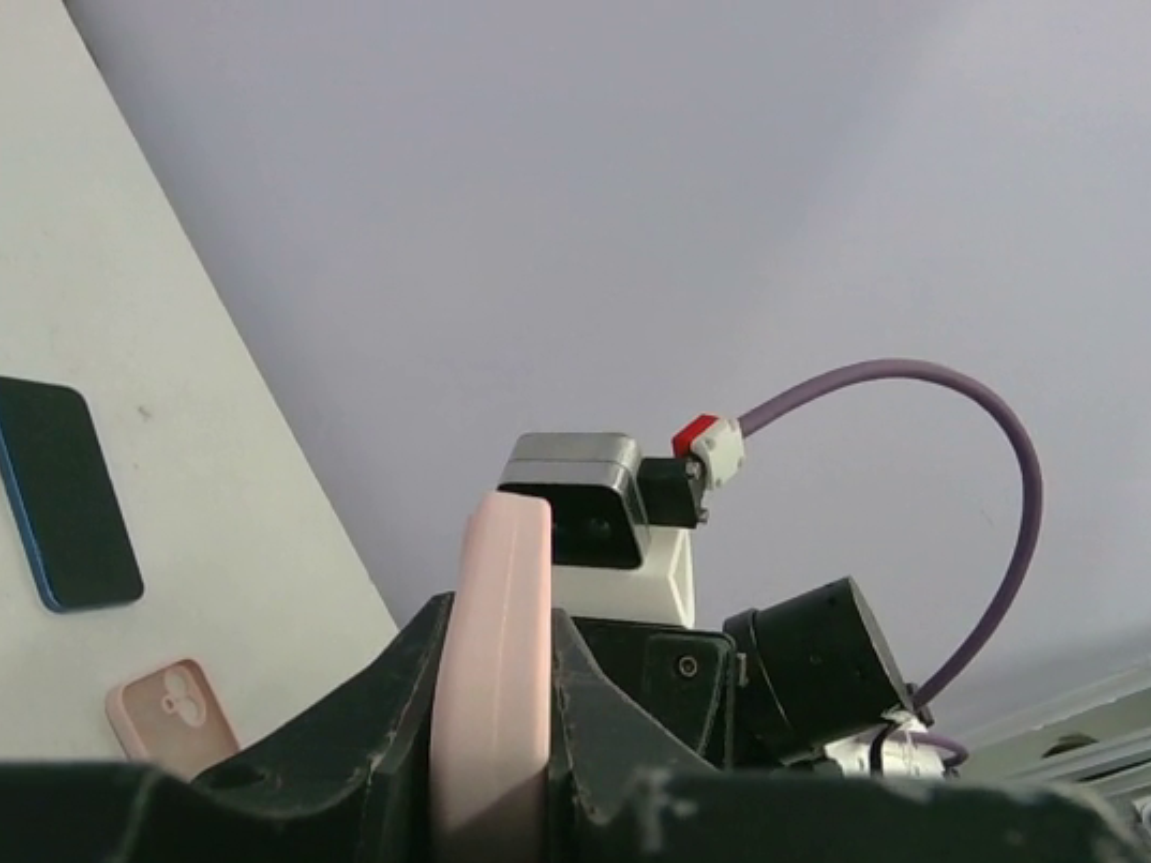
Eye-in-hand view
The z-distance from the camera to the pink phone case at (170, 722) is 50.8 centimetres.
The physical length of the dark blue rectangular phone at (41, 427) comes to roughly 14.4 centimetres.
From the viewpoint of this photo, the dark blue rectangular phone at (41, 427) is 50.4 centimetres away.
